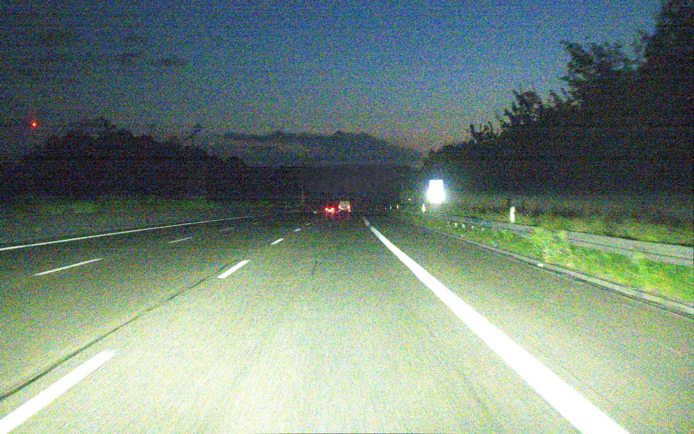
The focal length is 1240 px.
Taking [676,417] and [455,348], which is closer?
[676,417]

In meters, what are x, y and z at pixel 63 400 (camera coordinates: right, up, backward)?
(-2.07, -1.37, -9.09)

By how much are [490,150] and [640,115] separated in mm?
38165

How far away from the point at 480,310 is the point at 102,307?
511 centimetres

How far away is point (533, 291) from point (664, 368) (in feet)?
30.1

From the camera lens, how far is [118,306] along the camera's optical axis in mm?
16746

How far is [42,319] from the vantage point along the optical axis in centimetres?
1491

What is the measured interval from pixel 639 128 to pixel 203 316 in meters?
21.3

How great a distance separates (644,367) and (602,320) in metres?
4.35

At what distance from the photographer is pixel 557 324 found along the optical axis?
1518 centimetres

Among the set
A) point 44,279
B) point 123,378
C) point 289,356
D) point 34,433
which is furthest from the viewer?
point 44,279

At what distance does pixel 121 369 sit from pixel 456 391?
2958 mm

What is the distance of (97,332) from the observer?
44.5ft

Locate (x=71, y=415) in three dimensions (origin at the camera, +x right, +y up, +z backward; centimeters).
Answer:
(-187, -137, -847)

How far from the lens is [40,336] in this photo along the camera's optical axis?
13.2 metres

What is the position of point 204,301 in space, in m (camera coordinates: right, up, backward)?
(-1.98, -1.26, -17.53)

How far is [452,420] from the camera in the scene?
8.54 metres

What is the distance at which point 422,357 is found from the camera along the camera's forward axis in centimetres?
1205

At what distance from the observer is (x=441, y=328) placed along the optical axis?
47.7 ft

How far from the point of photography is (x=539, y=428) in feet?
27.0

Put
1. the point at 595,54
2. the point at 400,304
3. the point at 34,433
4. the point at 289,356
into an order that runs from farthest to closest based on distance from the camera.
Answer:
the point at 595,54 > the point at 400,304 > the point at 289,356 > the point at 34,433

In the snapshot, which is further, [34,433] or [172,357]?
[172,357]

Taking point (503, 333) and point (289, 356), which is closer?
point (289, 356)
